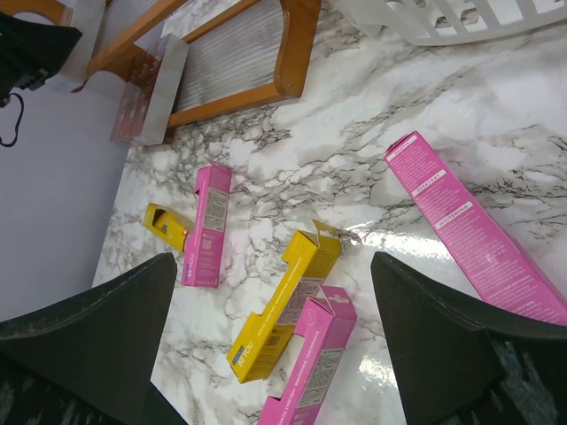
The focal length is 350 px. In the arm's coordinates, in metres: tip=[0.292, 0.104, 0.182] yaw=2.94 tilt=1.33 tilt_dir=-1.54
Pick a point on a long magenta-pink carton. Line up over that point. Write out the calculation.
Long magenta-pink carton: at (469, 234)
Going straight down, the gripper lands at: (431, 296)
Error right in the picture ≈ 0.046 m
Error up in the picture ≈ 0.031 m
Picture right, in the arm's axes = (cos(yaw), sin(yaw)) = (cos(2.94), sin(2.94)) = (-0.980, 0.200)
Picture up, in the arm's axes = (-sin(yaw), cos(yaw)) = (-0.200, -0.980)
Move = error right × picture right + error up × picture up = 0.046 × (-0.980, 0.200) + 0.031 × (-0.200, -0.980) = (-0.051, -0.021) m
Goal = tip + move = (0.292, 0.104) + (-0.051, -0.021) = (0.241, 0.083) m
Distance to move = √((-0.051)² + (-0.021)²) = 0.055 m
Lined up already (within 0.02 m)? 0.055 ≥ 0.02, so no
